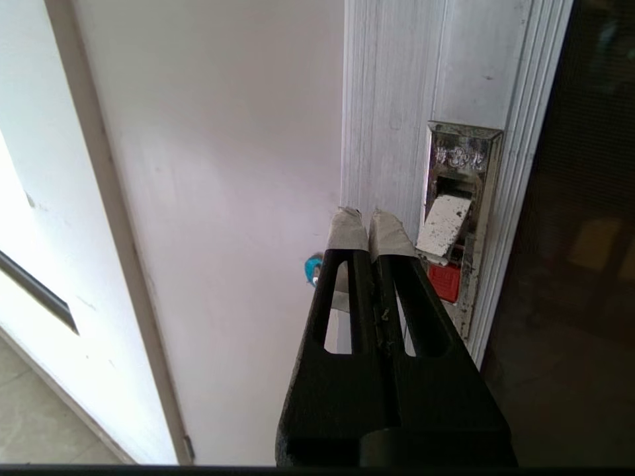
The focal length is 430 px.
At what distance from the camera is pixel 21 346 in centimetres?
204.9

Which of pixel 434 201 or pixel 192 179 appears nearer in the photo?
pixel 434 201

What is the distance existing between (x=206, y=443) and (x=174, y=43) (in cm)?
97.8

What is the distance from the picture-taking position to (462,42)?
0.519 ft

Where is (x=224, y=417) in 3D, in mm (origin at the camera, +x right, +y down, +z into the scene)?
(-212, 412, 976)

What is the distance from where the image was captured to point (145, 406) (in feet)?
3.967

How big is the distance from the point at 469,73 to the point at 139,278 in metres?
0.939

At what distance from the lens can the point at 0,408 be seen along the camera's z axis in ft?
6.028

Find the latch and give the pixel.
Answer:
(456,229)

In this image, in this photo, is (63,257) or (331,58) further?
(63,257)

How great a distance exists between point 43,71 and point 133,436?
115.2cm

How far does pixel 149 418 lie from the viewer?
4.039 feet

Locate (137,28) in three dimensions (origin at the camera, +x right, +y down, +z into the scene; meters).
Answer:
(-0.264, -0.308, 0.632)

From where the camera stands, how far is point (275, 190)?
578 millimetres

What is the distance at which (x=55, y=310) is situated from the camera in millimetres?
1540

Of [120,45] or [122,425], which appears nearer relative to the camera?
[120,45]

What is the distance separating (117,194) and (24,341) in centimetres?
151.2

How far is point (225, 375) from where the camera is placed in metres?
0.886
